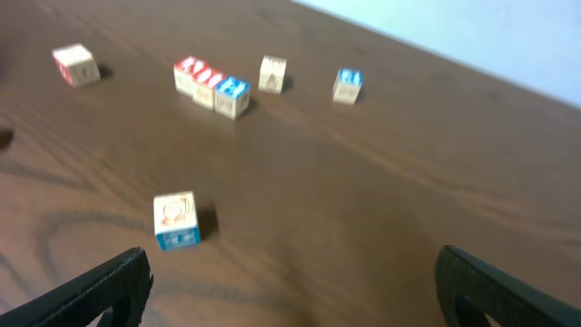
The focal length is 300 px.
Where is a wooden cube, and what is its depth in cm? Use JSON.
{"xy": [73, 57], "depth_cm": 32.0}
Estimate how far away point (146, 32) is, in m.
0.432
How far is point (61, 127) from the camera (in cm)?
29.3
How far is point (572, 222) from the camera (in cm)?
32.4
